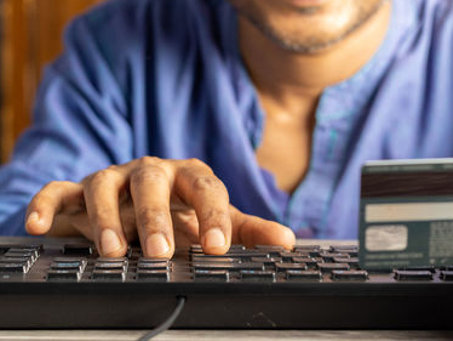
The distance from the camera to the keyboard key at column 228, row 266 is 0.598 metres.
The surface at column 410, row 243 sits 0.568 metres from the camera.
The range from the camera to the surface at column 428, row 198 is 0.563 metres.
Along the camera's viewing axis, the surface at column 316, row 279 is 0.585 metres out.
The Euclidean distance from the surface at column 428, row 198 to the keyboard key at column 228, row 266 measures 0.121 metres.
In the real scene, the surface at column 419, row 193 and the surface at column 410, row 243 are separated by 0.028 metres, point to point.
